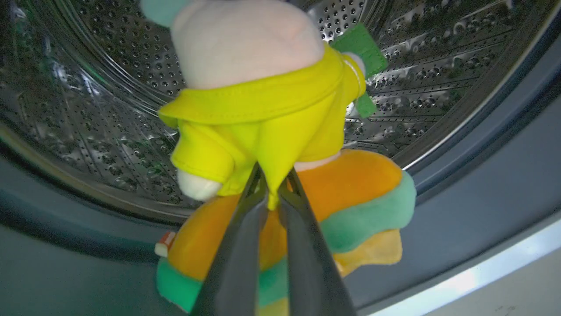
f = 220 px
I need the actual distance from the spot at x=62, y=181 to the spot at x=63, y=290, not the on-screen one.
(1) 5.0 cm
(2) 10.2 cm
1
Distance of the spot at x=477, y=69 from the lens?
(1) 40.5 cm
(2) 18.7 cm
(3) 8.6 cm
2
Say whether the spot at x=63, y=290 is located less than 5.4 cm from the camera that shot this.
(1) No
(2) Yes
1
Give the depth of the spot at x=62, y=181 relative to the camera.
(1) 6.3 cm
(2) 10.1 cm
2
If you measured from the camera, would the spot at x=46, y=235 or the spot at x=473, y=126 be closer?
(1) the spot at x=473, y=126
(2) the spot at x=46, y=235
2
